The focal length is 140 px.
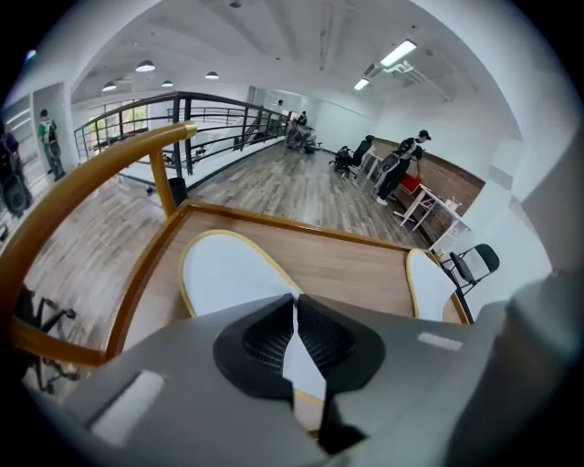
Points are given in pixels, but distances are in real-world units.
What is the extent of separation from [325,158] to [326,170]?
5.097 ft

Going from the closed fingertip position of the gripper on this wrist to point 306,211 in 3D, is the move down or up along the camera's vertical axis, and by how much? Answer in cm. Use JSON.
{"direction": "up", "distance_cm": 25.5}

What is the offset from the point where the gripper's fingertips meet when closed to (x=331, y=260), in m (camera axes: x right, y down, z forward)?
(0.052, -0.004, 0.098)

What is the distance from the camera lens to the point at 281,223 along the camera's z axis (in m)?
0.221

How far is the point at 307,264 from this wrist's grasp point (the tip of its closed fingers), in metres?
0.081

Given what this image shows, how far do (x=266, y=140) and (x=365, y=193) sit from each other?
331.0 cm

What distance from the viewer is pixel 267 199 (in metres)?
1.546

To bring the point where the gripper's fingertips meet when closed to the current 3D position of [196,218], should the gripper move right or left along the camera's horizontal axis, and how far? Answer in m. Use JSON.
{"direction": "left", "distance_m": 0.164}

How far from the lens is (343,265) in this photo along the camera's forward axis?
20.6 cm

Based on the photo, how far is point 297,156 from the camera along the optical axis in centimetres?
352.1

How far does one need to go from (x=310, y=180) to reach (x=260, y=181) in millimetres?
959

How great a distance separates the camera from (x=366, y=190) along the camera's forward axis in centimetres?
290.2

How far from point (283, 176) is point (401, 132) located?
3.761 m

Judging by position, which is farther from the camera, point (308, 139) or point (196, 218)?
point (308, 139)

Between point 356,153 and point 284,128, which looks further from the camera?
point 284,128

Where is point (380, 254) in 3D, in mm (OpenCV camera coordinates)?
(180, 52, 253)

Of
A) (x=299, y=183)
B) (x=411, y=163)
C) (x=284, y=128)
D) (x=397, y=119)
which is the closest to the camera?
(x=299, y=183)

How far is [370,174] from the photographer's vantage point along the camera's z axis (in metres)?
3.777

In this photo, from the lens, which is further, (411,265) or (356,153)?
(356,153)

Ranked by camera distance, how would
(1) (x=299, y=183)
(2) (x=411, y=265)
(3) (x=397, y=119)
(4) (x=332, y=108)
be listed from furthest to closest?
(4) (x=332, y=108), (3) (x=397, y=119), (1) (x=299, y=183), (2) (x=411, y=265)

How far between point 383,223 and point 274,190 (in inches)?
66.53

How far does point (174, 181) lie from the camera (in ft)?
3.212

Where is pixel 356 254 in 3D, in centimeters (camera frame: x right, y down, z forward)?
(11.3, 4.6, 23.3)

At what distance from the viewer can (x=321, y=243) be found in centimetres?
22.8

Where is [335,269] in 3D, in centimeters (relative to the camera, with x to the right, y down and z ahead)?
(6.3, 6.2, 19.7)

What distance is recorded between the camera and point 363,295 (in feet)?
0.572

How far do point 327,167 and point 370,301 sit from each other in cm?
379.3
